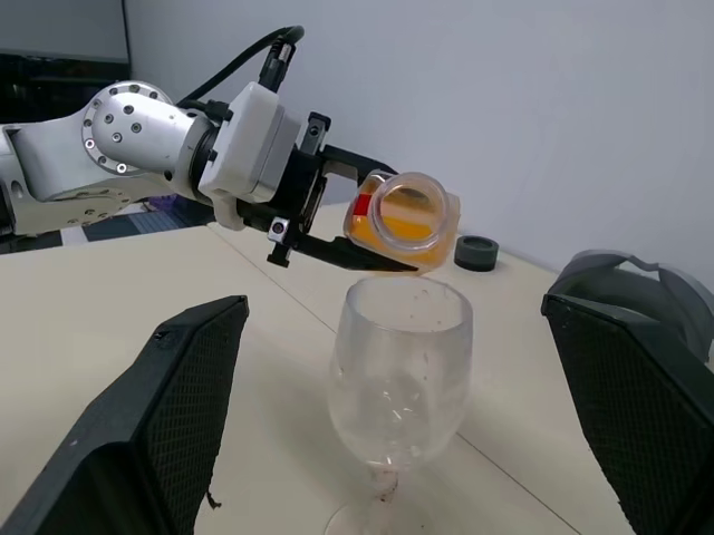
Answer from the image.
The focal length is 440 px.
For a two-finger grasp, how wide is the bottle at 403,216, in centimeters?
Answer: Approximately 5.2 centimeters.
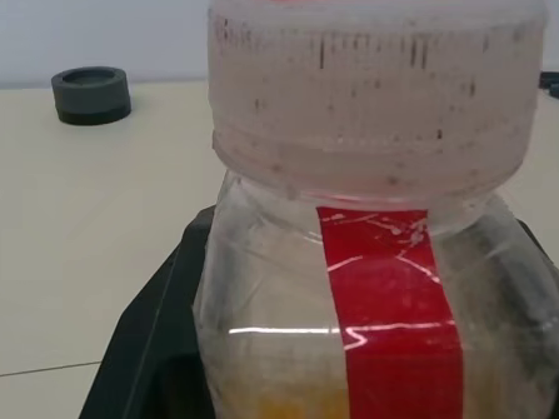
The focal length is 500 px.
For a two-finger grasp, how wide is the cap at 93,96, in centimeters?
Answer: Approximately 6.0 centimeters.
